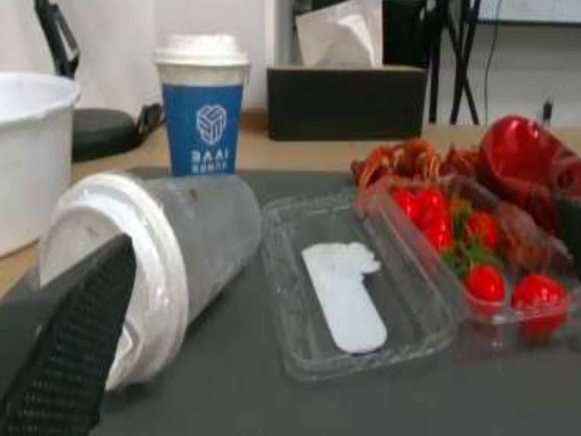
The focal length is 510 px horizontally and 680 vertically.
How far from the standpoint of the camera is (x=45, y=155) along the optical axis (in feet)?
1.412

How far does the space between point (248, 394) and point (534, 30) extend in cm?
275.5

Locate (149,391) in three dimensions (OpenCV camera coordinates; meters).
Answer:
(-0.078, 0.072, 0.287)

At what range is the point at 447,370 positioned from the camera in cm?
30.1

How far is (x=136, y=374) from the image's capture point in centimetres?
27.2

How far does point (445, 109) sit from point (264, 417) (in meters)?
2.433

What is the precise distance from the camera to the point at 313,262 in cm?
40.6

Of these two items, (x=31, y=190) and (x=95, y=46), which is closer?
(x=31, y=190)

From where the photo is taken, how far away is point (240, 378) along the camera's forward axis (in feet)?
0.973

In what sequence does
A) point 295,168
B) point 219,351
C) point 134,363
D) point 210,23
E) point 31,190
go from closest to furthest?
point 134,363, point 219,351, point 31,190, point 295,168, point 210,23

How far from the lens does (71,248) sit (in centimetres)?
27.0

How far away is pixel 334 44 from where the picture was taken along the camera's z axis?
2.370 ft

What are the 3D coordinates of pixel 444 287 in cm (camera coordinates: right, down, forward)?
(9.9, 3.3, 32.6)

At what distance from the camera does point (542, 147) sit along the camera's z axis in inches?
18.11

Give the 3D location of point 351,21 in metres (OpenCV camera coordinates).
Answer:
(0.087, -0.209, 0.714)

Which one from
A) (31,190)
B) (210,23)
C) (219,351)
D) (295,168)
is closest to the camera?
(219,351)

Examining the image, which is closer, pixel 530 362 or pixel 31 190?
pixel 530 362

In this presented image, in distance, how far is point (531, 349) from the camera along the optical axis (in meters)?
0.315

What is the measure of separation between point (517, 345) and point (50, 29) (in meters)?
0.637

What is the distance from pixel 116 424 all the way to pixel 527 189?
1.167 ft

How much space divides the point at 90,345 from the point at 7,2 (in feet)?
2.834

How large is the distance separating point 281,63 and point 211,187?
51.3cm
